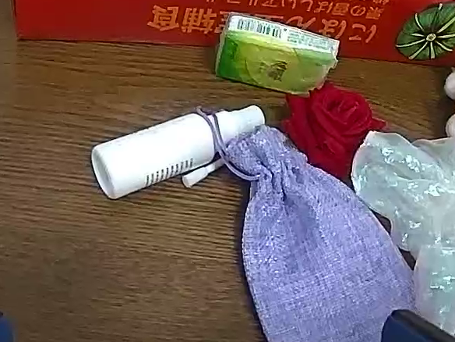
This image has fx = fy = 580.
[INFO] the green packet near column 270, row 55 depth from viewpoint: 33 centimetres
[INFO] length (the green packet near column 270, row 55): 7 centimetres
